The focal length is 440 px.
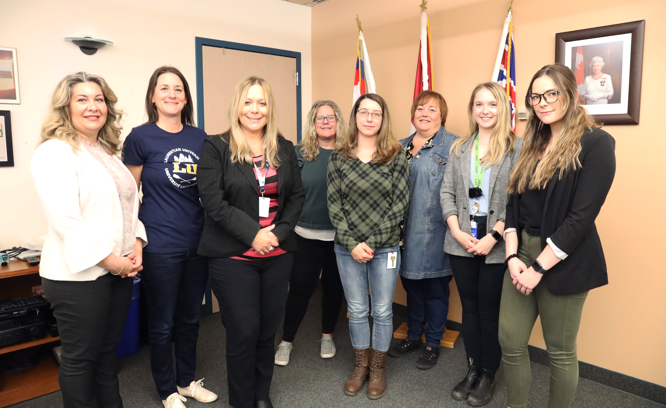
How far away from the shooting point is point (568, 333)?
1.81 metres

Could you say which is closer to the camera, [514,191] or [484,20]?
[514,191]

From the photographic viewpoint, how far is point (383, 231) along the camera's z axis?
2314 millimetres

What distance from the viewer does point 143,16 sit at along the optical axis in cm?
335

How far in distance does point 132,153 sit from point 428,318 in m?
2.02

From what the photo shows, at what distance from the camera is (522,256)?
194cm

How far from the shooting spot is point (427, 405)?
2374mm

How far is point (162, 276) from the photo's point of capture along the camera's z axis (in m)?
2.09

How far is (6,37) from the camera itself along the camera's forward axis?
108 inches

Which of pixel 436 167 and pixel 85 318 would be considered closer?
pixel 85 318

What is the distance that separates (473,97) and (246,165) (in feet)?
4.15

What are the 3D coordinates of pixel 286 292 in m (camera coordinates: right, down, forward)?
(-0.23, 0.45, 2.22)

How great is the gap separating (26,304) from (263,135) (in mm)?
1726

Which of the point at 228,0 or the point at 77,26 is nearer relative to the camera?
the point at 77,26

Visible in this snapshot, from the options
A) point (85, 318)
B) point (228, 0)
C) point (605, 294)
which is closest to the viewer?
point (85, 318)

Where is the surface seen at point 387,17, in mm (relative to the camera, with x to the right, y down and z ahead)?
(462, -1594, 3757)

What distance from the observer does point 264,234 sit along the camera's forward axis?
2004 millimetres

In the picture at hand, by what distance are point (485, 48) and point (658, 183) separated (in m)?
1.40

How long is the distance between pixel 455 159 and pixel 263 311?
1.30m

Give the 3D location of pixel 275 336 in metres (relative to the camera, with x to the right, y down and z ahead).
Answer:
(-0.36, 0.82, 2.72)

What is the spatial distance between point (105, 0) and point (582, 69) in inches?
126

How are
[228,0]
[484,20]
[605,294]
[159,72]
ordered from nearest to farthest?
1. [159,72]
2. [605,294]
3. [484,20]
4. [228,0]

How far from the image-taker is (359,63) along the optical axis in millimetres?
3719
